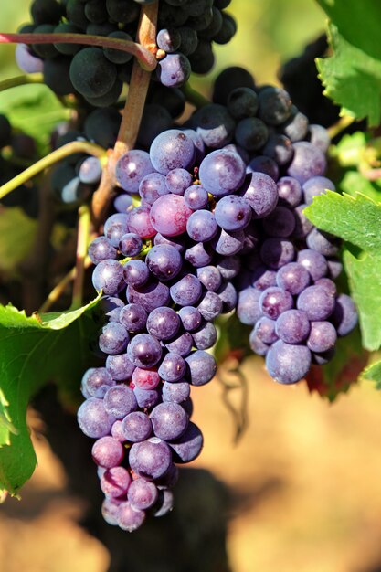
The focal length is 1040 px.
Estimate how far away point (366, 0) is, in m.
0.360
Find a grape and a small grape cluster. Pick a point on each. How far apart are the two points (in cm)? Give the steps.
Grape: at (92, 72), depth ≈ 32.1 cm
Small grape cluster: at (203, 272), depth ≈ 32.2 cm
Gap in the image plane ≈ 7.1 cm
Depth gap = 32.2 - 32.1 = 0.1 cm
Distance = √(gap in the image plane² + depth gap²) = √(7.1² + 0.1²) = 7.1 cm
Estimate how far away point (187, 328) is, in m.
0.319
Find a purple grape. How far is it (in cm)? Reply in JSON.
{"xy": [222, 172], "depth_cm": 30.7}
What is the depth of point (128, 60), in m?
0.321
